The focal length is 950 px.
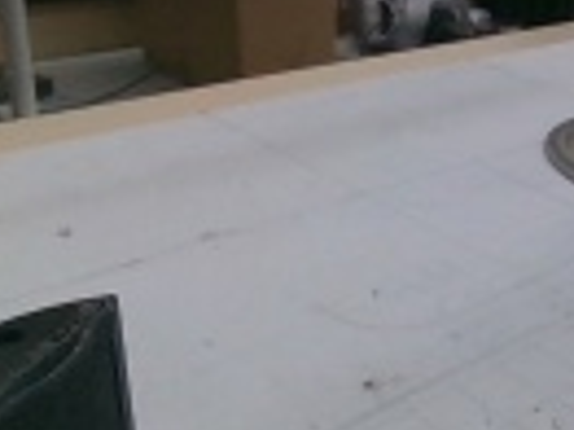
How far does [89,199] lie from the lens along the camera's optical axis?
42.3 centimetres

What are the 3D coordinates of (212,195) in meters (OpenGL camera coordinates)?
(-0.030, 0.008, -0.428)

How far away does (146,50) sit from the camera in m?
2.82

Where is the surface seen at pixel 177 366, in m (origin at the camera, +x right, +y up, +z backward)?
(-0.033, -0.048, -0.307)

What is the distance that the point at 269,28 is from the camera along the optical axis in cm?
242.1

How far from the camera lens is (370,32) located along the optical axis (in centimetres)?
272.5

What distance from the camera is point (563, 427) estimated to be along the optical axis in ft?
0.89

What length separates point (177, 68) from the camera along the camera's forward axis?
270.2 centimetres

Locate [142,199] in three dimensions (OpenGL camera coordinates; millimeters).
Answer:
(-58, 6, -423)

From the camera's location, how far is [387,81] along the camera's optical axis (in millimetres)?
585

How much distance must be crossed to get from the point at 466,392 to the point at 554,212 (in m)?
0.15

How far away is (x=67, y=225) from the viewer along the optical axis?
399 millimetres

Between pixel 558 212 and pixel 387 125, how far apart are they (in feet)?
0.42

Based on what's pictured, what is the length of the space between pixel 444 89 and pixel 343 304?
0.27 meters

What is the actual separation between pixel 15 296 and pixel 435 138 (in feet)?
0.78

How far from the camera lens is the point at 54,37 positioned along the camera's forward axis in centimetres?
281.9

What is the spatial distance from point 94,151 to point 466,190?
17.4 cm
